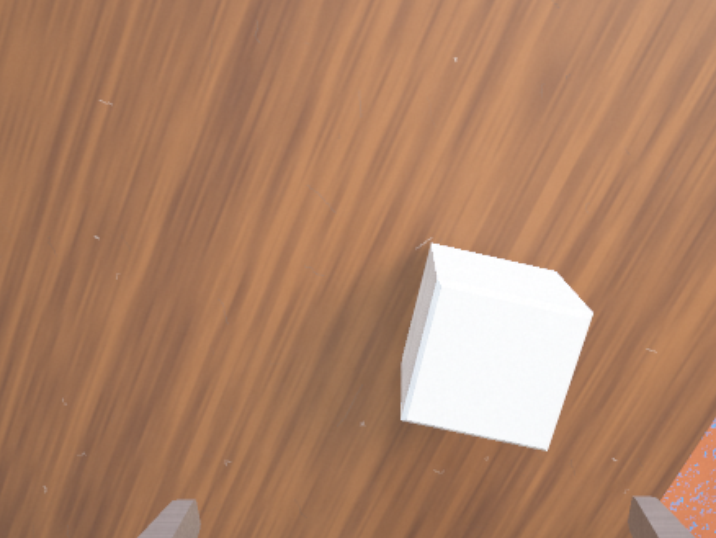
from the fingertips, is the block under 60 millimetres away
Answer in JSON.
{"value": true}
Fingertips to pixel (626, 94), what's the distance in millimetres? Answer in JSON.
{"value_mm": 107}
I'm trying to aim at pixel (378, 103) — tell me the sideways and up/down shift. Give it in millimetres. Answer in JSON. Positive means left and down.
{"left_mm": 8, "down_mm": -73}
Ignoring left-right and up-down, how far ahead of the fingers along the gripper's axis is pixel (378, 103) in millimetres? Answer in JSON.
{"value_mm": 56}
